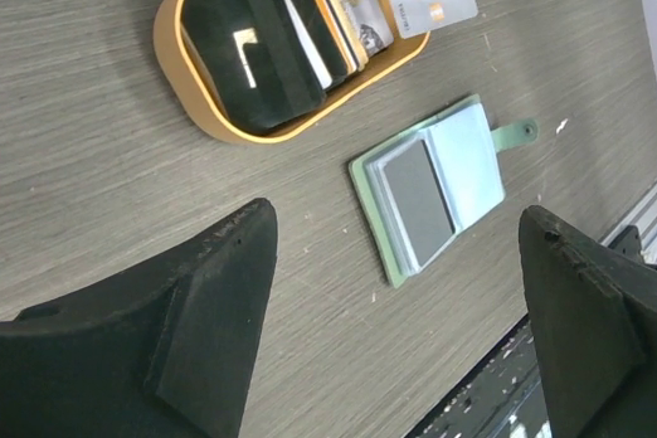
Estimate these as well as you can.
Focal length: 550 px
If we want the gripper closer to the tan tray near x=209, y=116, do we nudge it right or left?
left
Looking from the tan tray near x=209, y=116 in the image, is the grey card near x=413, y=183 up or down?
down
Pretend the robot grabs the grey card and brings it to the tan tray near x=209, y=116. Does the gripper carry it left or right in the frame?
left
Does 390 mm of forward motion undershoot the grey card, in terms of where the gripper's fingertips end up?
no
